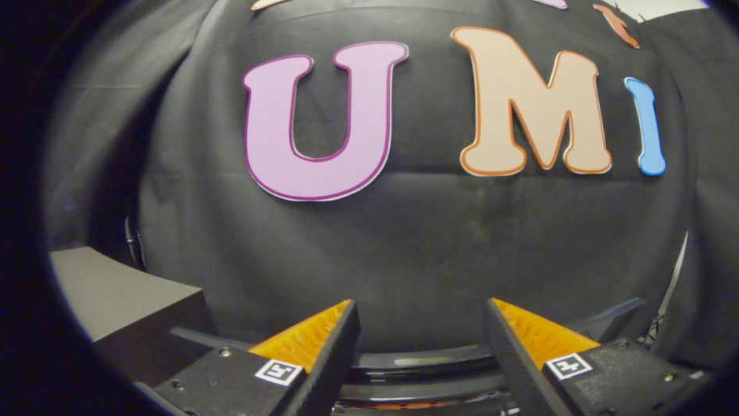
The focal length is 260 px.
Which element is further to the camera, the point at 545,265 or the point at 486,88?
the point at 545,265

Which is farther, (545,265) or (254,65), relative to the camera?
(254,65)

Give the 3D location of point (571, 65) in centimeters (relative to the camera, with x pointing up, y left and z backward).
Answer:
(32.2, -36.3, -30.2)

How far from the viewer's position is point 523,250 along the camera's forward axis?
0.355 metres

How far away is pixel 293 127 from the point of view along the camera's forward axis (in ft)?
1.287

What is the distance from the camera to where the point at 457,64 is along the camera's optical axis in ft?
1.114

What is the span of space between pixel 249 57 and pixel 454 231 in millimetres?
547

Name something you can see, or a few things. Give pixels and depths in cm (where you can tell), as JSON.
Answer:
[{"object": "cloth wall", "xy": [420, 243], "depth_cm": 37.4}, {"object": "washer", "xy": [427, 387]}, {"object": "block", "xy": [113, 294]}, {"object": "dark slanted bar", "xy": [612, 316], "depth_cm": 33.8}, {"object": "pale strip", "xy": [677, 270]}, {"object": "thin dark cable", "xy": [130, 233]}]

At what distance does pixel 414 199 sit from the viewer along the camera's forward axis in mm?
369

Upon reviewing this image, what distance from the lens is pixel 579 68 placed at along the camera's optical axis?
30.1 cm

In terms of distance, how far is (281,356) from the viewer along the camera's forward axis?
0.085 meters

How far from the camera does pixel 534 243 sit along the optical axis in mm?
351

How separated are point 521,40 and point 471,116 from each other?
237mm

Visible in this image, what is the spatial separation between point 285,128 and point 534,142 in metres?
0.400

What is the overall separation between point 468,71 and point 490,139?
0.143 m

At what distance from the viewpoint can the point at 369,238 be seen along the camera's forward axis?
15.12 inches

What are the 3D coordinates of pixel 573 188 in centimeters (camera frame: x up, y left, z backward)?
(3.9, -34.0, -33.4)
